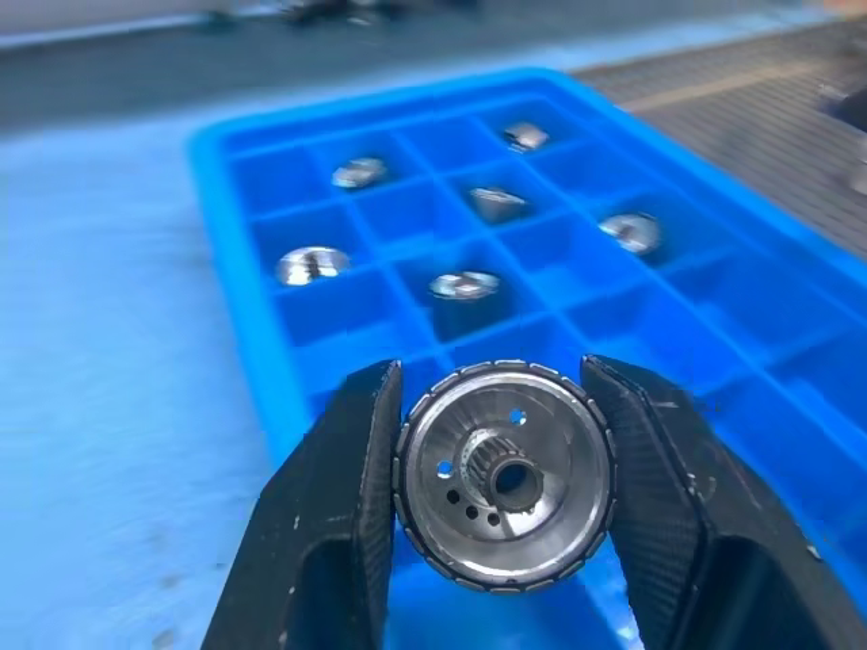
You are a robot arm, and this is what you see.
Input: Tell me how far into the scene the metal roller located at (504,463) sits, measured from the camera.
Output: 9.1cm
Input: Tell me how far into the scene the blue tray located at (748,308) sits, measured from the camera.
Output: 24.1cm
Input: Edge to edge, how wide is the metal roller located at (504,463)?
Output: 3.8cm
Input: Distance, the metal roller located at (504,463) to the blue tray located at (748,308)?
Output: 20.3cm
